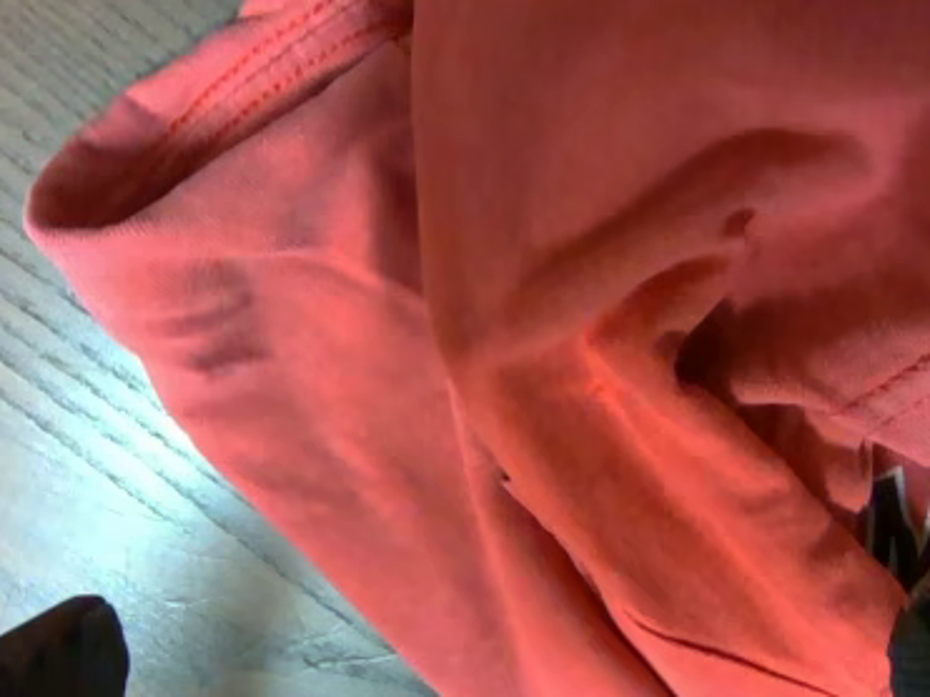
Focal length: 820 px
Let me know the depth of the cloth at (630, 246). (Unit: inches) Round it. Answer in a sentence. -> The camera sees the cloth at a depth of 5 in.
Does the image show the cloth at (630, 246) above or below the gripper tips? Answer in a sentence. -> In the image, the cloth at (630, 246) is above the gripper tips.
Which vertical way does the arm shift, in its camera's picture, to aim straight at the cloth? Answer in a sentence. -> Per the wrist feed, pointing the jaws at the cloth needs a move up.
